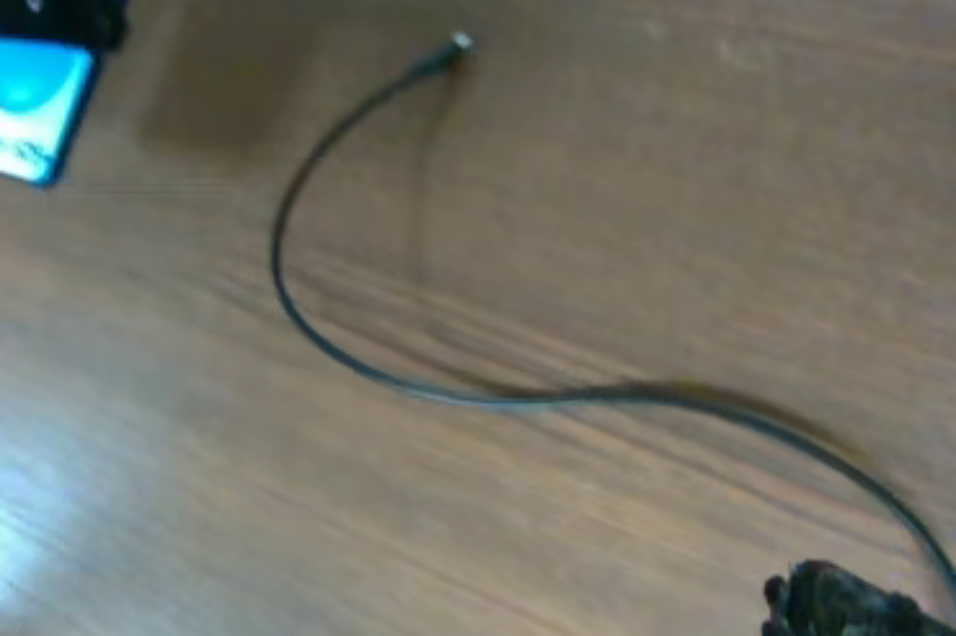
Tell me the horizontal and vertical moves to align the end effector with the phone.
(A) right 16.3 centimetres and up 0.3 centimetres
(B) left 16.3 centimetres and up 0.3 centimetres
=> (B)
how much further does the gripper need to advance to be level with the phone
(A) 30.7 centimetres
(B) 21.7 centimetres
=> (A)
